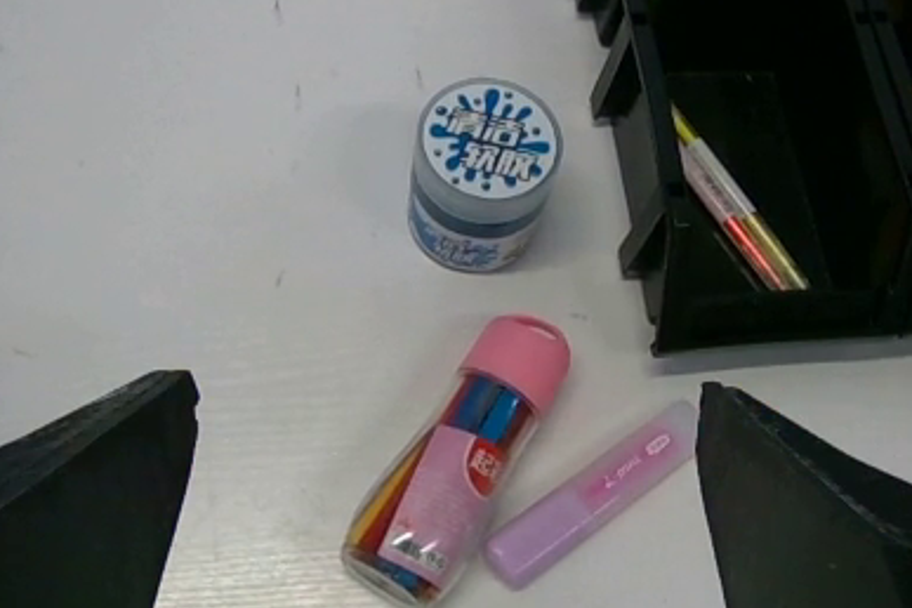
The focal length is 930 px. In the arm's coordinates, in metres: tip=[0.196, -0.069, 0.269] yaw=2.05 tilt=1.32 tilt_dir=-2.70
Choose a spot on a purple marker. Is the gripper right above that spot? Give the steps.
Purple marker: pixel (576, 510)
Going straight down, the gripper lands at: (385, 584)
Offset right in the image ≈ 0.080 m
Offset up in the image ≈ 0.035 m
Image right, in the arm's axes = (cos(yaw), sin(yaw)) = (cos(2.05), sin(2.05)) = (-0.461, 0.887)
Image up, in the arm's axes = (-sin(yaw), cos(yaw)) = (-0.887, -0.461)
Move = offset right × image right + offset up × image up = 0.080 × (-0.461, 0.887) + 0.035 × (-0.887, -0.461) = (-0.068, 0.055) m
Goal = tip + move = (0.196, -0.069) + (-0.068, 0.055) = (0.128, -0.014) m
Distance to move = √((-0.068)² + 0.055²) = 0.087 m
Lined up (within 0.02 m)? 0.087 ≥ 0.02, so no
